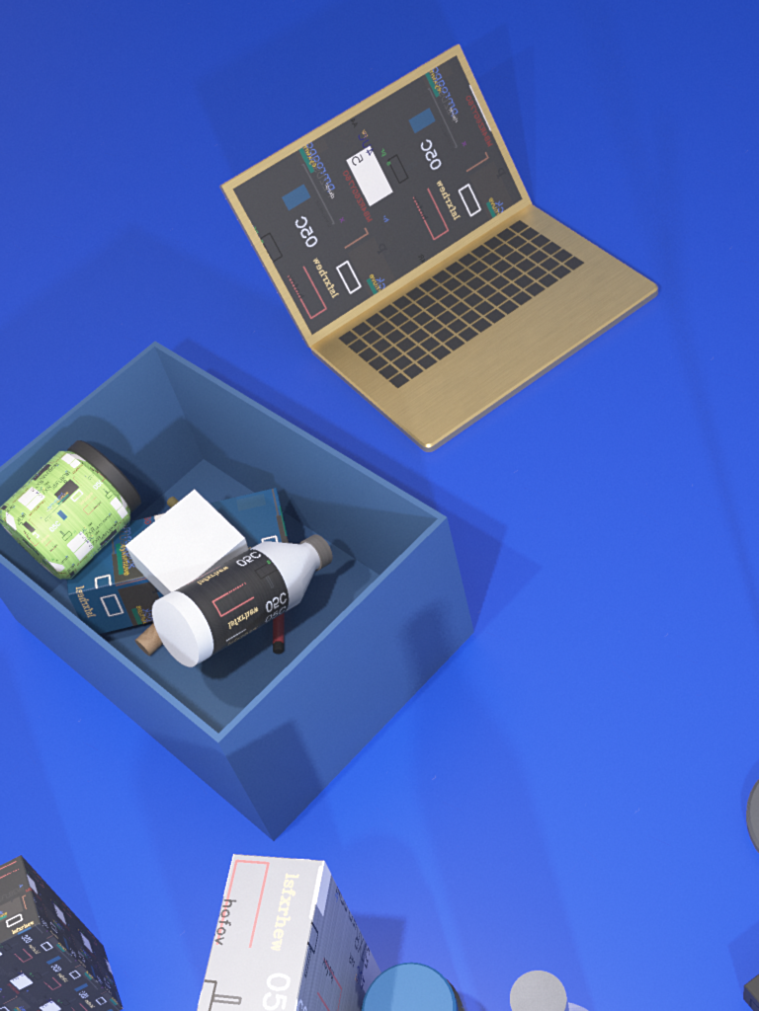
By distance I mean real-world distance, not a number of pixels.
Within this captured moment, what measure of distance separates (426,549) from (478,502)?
23.6cm

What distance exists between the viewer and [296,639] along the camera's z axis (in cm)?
125.1

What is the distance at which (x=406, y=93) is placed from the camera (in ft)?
4.87

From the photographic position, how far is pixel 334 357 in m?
1.47

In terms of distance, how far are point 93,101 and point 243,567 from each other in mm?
1041

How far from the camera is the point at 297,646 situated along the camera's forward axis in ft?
4.09

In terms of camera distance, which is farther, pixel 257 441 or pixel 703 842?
pixel 257 441

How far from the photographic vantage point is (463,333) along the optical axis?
1454 mm

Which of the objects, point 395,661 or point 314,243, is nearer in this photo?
point 395,661

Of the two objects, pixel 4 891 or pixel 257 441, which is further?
pixel 257 441

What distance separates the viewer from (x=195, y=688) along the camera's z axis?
4.060 ft

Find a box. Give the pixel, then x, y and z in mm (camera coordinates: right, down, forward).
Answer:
[185, 544], at (-168, 34, 1161)

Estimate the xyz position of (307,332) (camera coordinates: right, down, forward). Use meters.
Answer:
(-0.079, -0.192, 1.483)

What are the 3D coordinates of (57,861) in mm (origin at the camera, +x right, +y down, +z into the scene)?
(-277, 306, 1155)

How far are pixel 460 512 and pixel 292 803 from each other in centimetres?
34.4

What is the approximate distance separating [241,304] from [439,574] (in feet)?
1.88

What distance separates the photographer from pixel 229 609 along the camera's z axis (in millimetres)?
1108

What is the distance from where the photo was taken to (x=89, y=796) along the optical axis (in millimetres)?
1190

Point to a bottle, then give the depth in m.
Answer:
(236,597), 1.114 m
